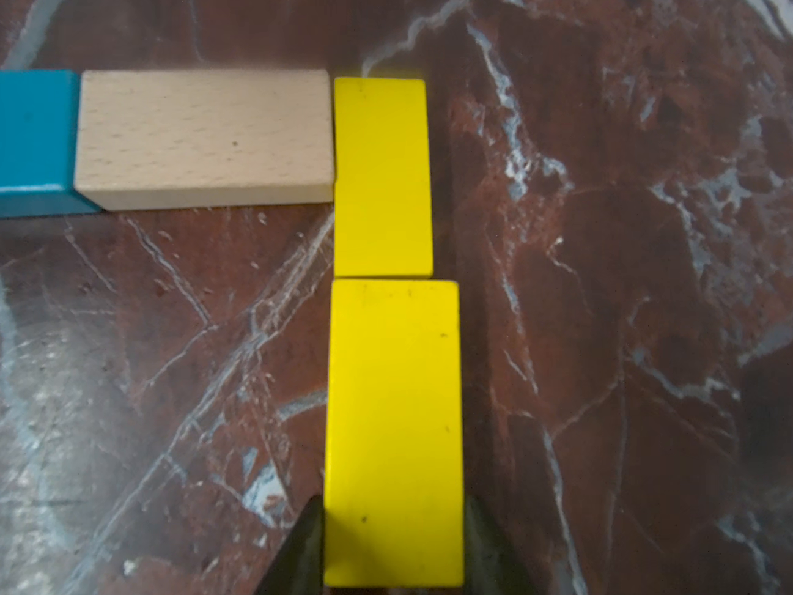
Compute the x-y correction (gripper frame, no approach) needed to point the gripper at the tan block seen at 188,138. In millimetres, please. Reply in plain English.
To center the tan block seen at 188,138 on the tool axis, the gripper moves 50 millimetres left and 71 millimetres up.
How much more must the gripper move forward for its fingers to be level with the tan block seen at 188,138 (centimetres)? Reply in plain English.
Ignoring sideways offset, the tan block seen at 188,138 is ahead of the fingertips along the gripper's pointing direction by 3.9 centimetres.
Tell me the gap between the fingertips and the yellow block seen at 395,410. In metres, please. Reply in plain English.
From the fingertips, the distance to the yellow block seen at 395,410 comes to 0.023 metres.
